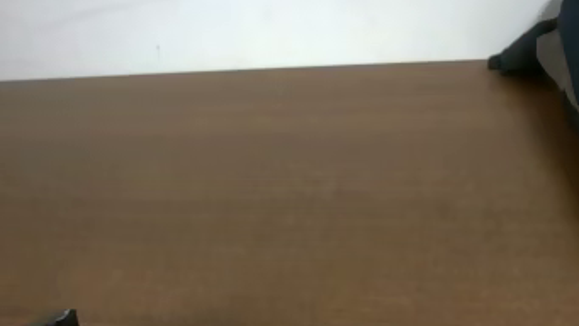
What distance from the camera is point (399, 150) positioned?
464 millimetres

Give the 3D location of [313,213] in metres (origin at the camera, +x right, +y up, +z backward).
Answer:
(0.019, -0.037, -0.412)

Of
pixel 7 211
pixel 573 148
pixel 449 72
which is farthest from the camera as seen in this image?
pixel 449 72

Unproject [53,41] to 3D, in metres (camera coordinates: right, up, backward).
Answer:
(-0.292, 0.152, -0.709)

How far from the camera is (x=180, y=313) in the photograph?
13.82 inches

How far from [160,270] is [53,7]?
43.7 centimetres

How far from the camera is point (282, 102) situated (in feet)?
1.89

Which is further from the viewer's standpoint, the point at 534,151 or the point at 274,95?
the point at 274,95

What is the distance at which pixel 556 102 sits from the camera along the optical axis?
1.595ft

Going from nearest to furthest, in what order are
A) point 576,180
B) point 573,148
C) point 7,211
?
point 576,180
point 573,148
point 7,211

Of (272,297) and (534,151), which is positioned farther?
(534,151)

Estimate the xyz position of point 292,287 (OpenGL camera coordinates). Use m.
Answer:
(0.003, -0.078, -0.352)

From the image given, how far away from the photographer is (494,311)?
0.31 m

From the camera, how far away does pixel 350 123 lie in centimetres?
51.8

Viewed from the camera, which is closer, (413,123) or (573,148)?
(573,148)

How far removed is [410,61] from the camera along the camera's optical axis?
613mm

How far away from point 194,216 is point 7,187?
20.0 centimetres

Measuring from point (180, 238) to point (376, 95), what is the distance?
25.1 cm

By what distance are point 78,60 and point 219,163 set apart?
1.075ft

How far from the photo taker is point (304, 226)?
0.40 meters

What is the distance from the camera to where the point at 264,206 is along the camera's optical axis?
0.43 m

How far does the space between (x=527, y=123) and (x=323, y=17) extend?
256 mm

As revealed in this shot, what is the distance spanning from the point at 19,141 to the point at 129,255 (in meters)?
0.27
